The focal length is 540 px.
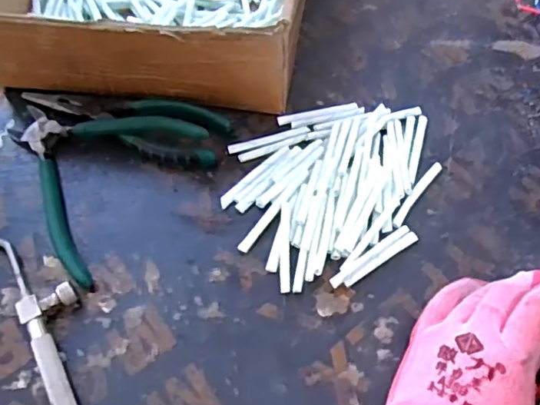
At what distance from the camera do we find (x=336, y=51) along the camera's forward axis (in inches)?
18.02

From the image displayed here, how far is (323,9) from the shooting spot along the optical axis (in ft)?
1.603

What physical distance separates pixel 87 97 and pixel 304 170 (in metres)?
0.178

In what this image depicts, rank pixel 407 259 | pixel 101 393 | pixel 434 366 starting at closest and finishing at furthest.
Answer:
pixel 434 366 < pixel 101 393 < pixel 407 259

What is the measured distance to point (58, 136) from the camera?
404mm

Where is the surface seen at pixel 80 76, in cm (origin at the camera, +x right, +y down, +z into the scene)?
(-14.3, -9.7, 41.5)

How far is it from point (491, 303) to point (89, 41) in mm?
306

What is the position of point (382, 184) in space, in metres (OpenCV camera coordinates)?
(0.080, -0.013, 0.379)

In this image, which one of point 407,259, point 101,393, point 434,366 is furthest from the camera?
point 407,259

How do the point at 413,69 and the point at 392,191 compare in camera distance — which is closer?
the point at 392,191

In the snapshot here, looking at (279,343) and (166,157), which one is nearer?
(279,343)

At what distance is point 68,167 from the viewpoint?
39.8 centimetres

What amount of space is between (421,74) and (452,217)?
13.7 centimetres

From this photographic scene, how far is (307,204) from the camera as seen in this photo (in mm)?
372

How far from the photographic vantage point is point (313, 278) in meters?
0.349

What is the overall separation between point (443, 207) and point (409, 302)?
0.075 m

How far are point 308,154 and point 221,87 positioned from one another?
0.082 m

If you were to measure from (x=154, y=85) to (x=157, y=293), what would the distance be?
0.157 m

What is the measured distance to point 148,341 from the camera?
338 mm

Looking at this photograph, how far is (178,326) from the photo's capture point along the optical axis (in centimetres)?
34.1

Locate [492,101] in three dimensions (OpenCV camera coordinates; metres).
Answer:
(0.183, -0.083, 0.427)

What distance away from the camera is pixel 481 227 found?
0.364 m

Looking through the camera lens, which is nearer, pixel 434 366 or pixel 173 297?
pixel 434 366
